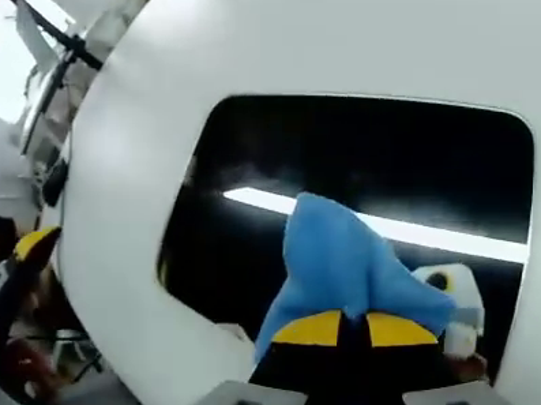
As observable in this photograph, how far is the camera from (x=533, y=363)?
0.249 feet

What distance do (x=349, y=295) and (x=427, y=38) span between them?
0.172 meters

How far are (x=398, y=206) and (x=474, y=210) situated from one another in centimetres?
3.8

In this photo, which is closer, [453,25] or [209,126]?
[453,25]

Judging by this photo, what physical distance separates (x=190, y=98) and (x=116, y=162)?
0.133m

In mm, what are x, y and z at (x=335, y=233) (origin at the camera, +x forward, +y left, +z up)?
(118, -27, -13)

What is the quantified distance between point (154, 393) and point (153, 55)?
0.426 m

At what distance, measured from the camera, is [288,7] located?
0.239 m

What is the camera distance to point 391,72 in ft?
0.519

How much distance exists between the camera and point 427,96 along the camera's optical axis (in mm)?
141

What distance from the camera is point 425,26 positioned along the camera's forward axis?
0.506 ft

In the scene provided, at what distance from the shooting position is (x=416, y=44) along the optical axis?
0.154m

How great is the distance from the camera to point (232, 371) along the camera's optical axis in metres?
0.161

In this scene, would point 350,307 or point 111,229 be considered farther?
point 111,229

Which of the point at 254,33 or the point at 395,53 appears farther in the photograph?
the point at 254,33

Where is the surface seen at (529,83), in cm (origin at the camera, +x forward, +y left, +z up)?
(10.6, -14.8, 7.0)

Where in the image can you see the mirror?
[353, 177]

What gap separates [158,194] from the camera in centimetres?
24.5
